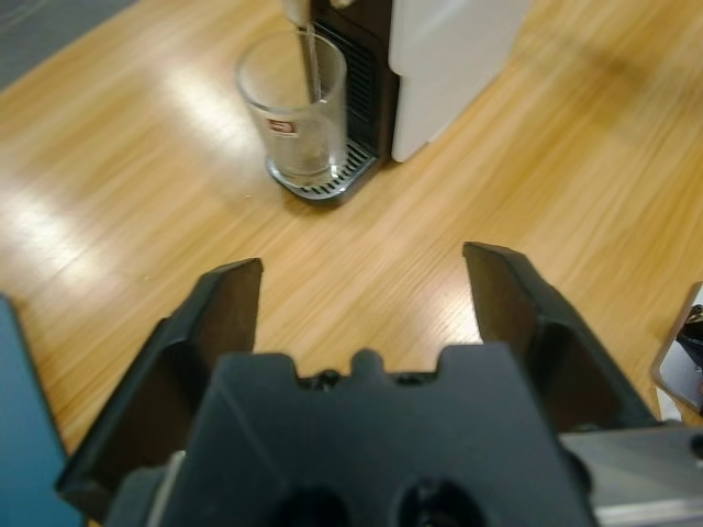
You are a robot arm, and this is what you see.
The surface at <437, 188> — depth in millimetres? Leave out the unit. -> 309
Which has the larger distance to the camera, the surface at <317, 47> or the surface at <442, 155>? -> surface at <442, 155>
What distance separates the surface at <615, 93> from the camera in millimetres? Leave out the unit. -> 351
Guess how far the surface at <81, 251> is from the lens. (in millimetres) Leave out the unit. -> 287
